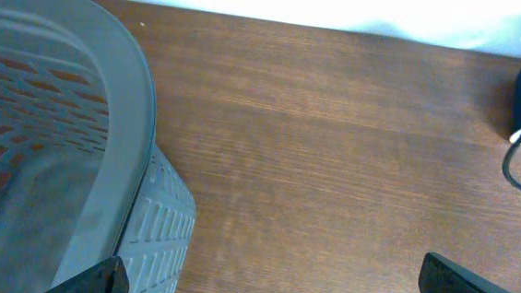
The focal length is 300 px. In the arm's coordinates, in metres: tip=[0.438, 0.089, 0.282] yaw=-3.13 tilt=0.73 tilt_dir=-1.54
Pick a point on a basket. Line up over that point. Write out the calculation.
Basket: pixel (132, 111)
Going straight down, the gripper lands at: (278, 256)
Offset right in the picture ≈ -0.063 m
Offset up in the picture ≈ 0.065 m
Picture right, in the arm's axes = (cos(yaw), sin(yaw)) = (cos(-3.13), sin(-3.13)) = (-1.000, -0.012)
Picture up, in the arm's axes = (-sin(yaw), cos(yaw)) = (0.012, -1.000)
Move = offset right × picture right + offset up × picture up = -0.063 × (-1.000, -0.012) + 0.065 × (0.012, -1.000) = (0.064, -0.064) m
New position = tip + move = (0.438, 0.089) + (0.064, -0.064) = (0.502, 0.025) m
Length of the move = √(0.064² + (-0.064)²) = 0.091 m
Lined up already (within 0.02 m)? 0.091 ≥ 0.02, so no
